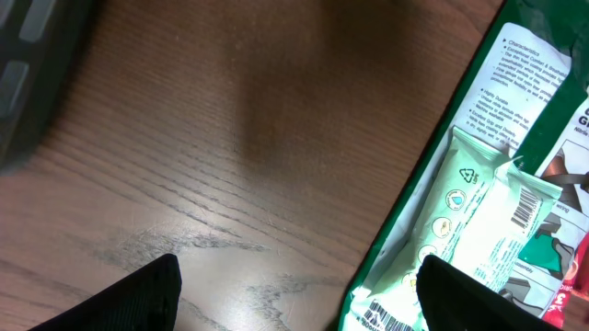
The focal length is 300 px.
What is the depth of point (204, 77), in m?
0.19
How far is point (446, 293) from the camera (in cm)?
7.8
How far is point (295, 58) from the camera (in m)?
0.19
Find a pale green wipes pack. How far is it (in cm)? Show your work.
Position in the image: (490, 202)
Endpoints: (417, 218), (510, 270)
Span in the image = √((510 − 417)² + (270 − 218)²) = 107 px
Real span ≈ 6.9 cm
Depth = focal length × real span / span in the image = 300 × 6.9 / 107 = 19.3 cm
